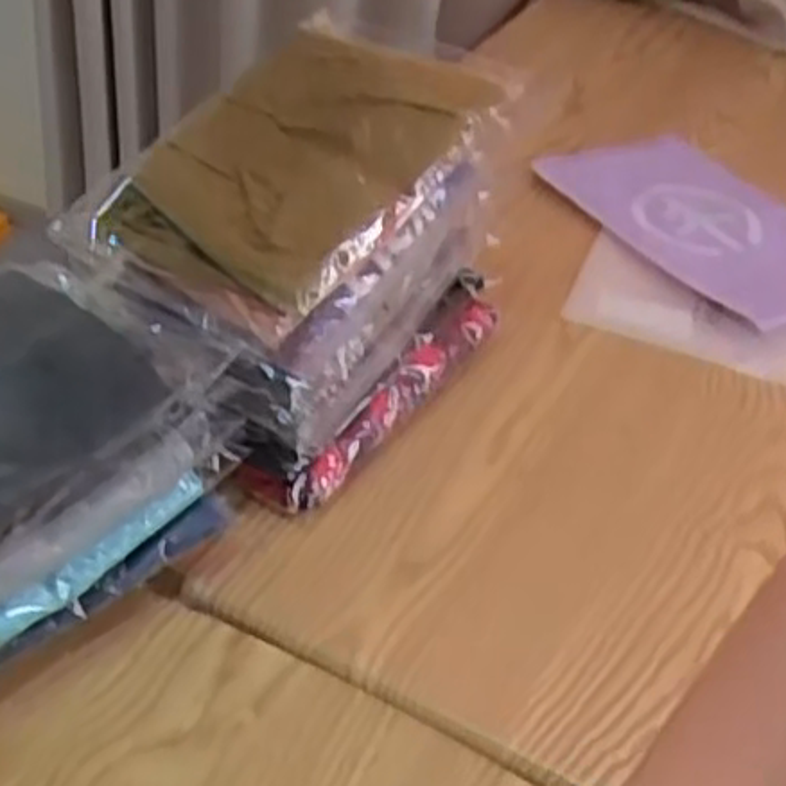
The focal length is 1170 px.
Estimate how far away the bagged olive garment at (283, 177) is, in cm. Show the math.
Endpoints: (54, 236), (513, 87)
Real size ~ 32.4 cm
Size in the image = sqrt((513 - 54)**2 + (236 - 87)**2) = 483 px
Depth = focal length * real size / size in the image = 1170 * 32.4 / 483 = 78.5 cm
